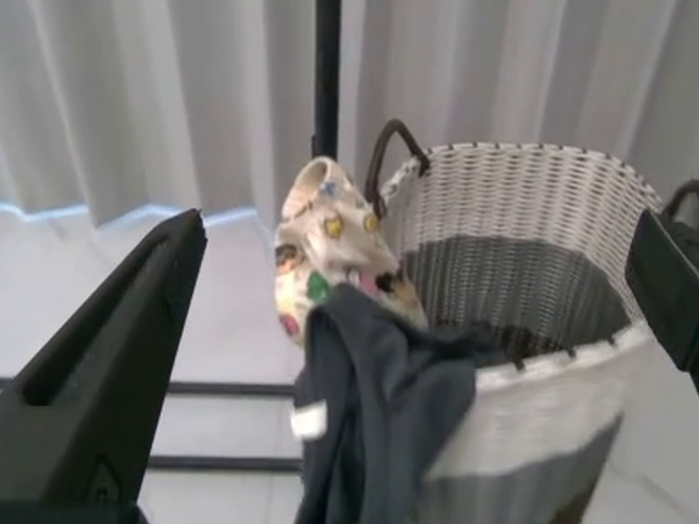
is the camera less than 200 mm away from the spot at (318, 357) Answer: nope
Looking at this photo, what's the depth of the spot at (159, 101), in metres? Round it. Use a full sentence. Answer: The spot at (159, 101) lies at roughly 1.24 m from the camera.
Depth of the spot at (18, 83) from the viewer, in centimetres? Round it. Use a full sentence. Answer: From where the picture was taken, the spot at (18, 83) is about 122 cm away.
